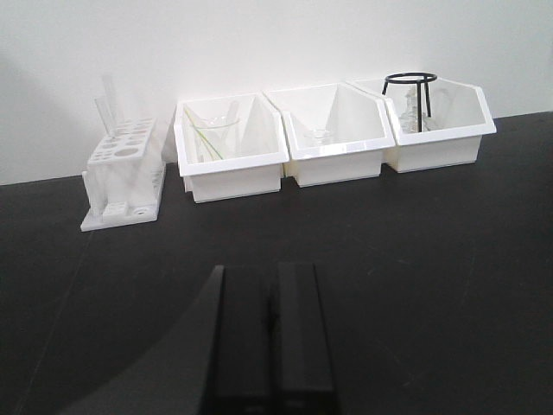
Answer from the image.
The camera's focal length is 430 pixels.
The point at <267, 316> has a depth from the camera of 0.093m.
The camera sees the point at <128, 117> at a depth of 0.768m.
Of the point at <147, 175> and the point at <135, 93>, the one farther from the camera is the point at <135, 93>.
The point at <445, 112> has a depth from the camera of 0.734m.
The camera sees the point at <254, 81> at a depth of 0.779m.
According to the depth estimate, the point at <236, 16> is 0.731m from the camera.
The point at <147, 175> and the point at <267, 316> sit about 0.539m from each other.
